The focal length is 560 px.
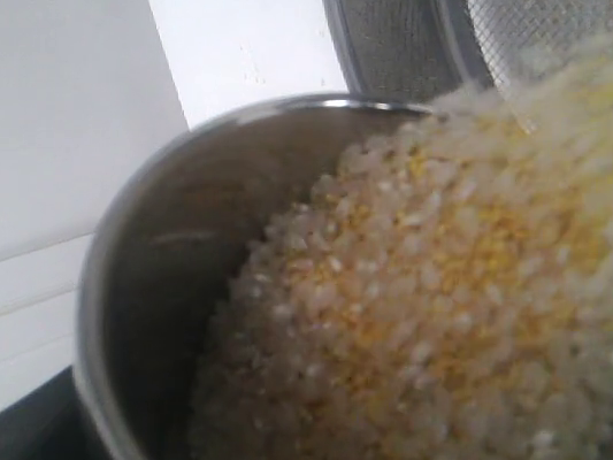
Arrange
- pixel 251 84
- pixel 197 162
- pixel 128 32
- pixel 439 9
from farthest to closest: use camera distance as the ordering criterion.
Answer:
pixel 128 32, pixel 251 84, pixel 439 9, pixel 197 162

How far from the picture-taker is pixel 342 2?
148 millimetres

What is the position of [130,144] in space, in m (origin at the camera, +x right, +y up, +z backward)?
(-0.248, 0.121, -0.807)

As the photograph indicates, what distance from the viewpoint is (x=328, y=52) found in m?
0.253

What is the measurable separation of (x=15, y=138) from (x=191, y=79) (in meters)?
0.439

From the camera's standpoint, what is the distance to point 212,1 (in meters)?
0.329

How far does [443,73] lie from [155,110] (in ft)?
2.352

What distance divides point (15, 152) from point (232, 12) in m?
0.526

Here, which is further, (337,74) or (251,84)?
(251,84)

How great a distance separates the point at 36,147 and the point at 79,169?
58 millimetres

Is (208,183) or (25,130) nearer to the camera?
(208,183)

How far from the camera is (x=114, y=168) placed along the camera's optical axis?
797mm

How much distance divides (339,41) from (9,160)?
0.687m

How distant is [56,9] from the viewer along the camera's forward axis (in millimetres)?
712

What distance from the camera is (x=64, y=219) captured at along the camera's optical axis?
76.5 centimetres

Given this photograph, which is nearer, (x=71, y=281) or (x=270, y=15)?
(x=270, y=15)

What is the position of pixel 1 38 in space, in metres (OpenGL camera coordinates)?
(-0.367, 0.232, -0.696)

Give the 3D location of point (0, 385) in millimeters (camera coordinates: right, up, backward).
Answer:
(-372, -189, -722)

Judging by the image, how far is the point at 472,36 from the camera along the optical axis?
16.4 cm

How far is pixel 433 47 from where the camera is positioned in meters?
0.165

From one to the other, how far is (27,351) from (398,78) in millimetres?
717

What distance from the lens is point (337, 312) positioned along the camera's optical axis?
0.096 meters

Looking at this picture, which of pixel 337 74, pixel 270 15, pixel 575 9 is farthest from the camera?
pixel 270 15
